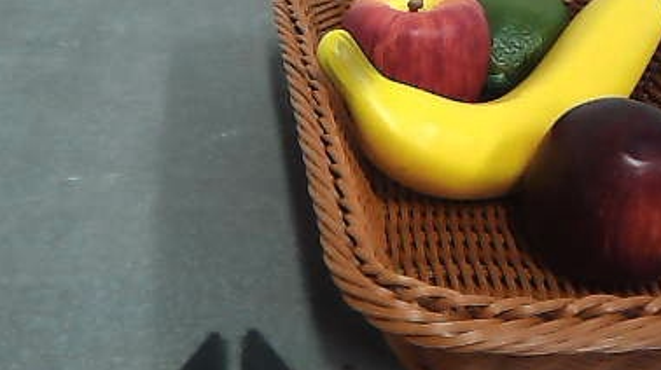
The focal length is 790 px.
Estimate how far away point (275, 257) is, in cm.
32.1
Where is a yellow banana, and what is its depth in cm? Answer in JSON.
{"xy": [502, 103], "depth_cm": 32.7}
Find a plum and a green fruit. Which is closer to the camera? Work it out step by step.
Plum: at (619, 191), depth ~ 26.7 cm
Green fruit: at (520, 27), depth ~ 37.9 cm
Comparison: 26.7 < 37.9
Closer to the camera: plum
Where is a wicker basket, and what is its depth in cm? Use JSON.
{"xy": [485, 311], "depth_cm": 21.0}
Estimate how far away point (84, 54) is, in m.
0.477
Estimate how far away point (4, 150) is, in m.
0.384
